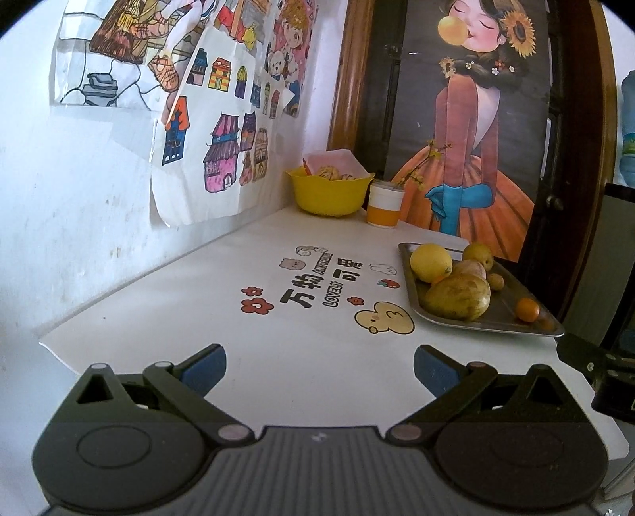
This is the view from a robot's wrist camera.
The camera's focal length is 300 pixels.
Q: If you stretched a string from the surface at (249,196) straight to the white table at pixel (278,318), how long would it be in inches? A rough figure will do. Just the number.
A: 12
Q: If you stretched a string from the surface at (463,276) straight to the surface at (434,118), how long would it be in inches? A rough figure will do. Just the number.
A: 33
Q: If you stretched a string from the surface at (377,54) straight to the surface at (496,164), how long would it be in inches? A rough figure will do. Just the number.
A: 23
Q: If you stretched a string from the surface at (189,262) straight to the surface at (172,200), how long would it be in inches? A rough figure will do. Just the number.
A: 3
